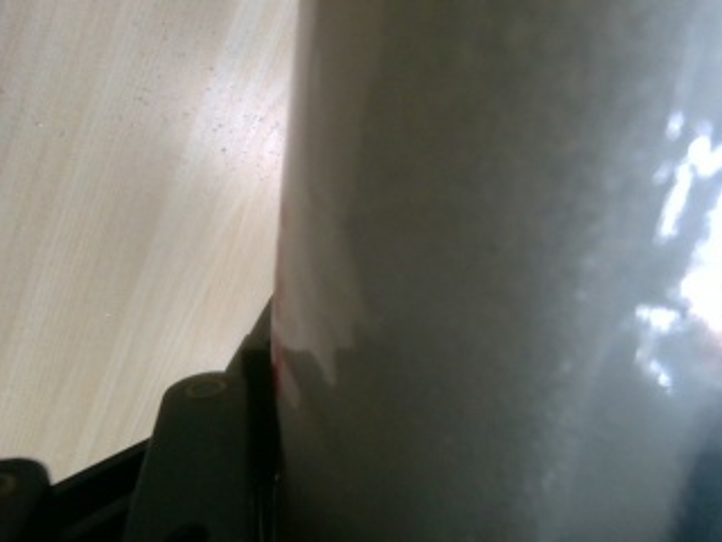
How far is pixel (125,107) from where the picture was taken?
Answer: 18.5 cm from the camera.
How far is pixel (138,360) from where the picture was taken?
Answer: 23.8 cm from the camera.
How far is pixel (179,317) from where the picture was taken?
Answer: 24.9 cm from the camera.
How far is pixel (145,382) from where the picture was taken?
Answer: 24.7 cm from the camera.
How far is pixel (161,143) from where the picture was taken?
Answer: 20.3 cm from the camera.
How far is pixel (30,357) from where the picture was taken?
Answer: 19.4 cm from the camera.
